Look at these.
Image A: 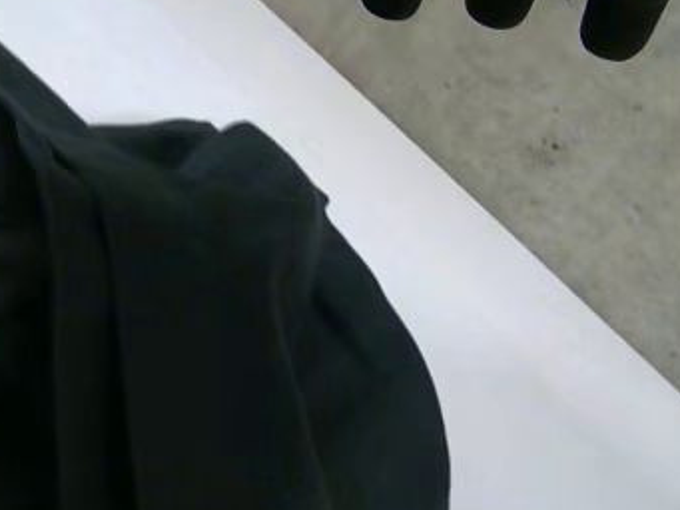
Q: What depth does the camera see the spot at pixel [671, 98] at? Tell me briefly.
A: About 61.5 cm.
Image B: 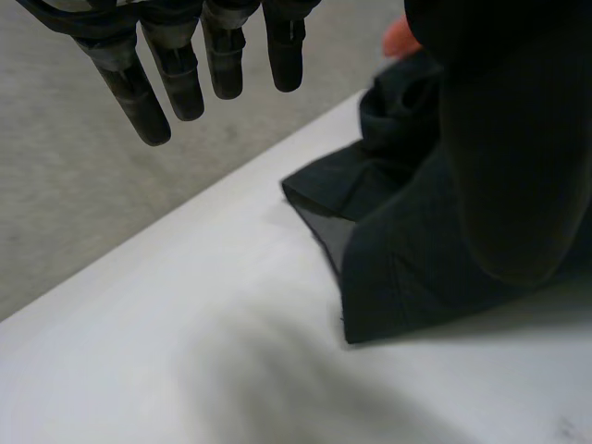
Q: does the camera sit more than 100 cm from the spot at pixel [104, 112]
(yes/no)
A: no
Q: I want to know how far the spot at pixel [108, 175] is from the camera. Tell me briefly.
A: Close to 61.4 cm.
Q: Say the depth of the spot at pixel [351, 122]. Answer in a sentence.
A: That's 68.8 cm.
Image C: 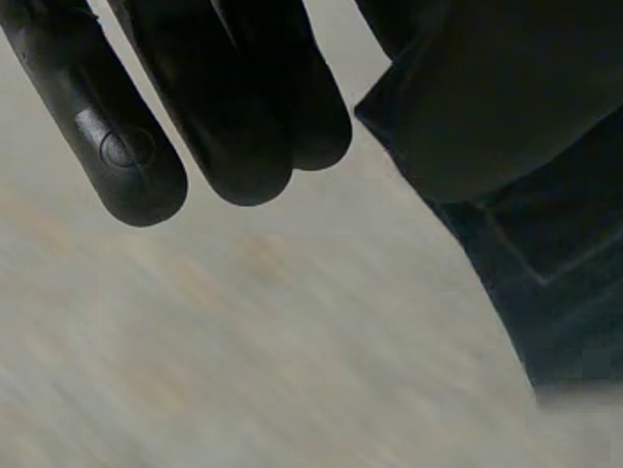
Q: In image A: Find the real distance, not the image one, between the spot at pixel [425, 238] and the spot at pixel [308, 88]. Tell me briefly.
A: Roughly 16.7 cm in a straight line.
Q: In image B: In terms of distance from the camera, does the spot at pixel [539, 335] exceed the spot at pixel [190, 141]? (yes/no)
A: no
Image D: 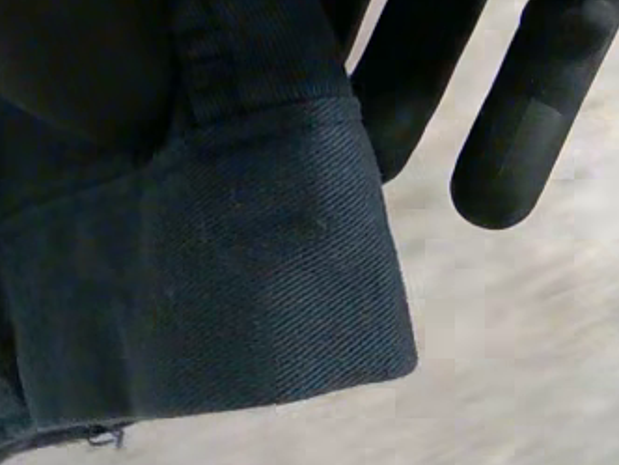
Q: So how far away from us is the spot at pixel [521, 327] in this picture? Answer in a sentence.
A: It's 48.4 cm away.
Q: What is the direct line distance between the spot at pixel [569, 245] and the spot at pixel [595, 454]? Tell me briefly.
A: Around 13.5 cm, point to point.
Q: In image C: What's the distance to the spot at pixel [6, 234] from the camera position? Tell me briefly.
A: Somewhere near 70.4 cm.
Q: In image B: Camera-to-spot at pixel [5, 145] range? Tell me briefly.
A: Somewhere near 52.0 cm.
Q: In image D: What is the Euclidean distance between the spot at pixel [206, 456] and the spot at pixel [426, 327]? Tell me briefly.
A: Roughly 16.9 cm in a straight line.
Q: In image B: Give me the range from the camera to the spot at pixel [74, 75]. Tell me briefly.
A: Roughly 54.9 cm from the viewpoint.
